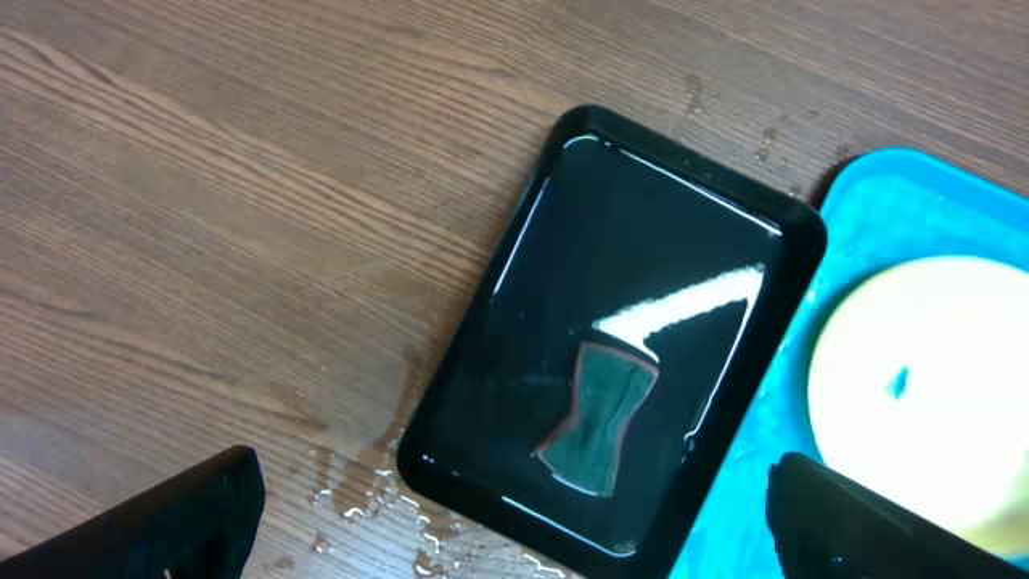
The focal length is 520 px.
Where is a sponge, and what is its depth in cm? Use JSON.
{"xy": [603, 420], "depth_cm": 35.9}
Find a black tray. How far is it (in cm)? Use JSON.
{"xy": [643, 274], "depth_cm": 36.0}
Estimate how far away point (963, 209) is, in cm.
35.5
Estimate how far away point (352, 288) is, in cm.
37.0
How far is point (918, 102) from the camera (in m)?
0.361
